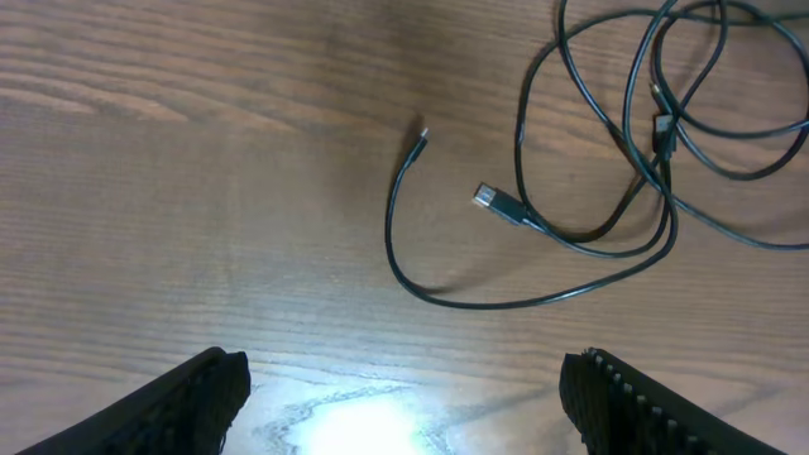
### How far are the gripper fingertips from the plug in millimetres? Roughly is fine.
234 mm.

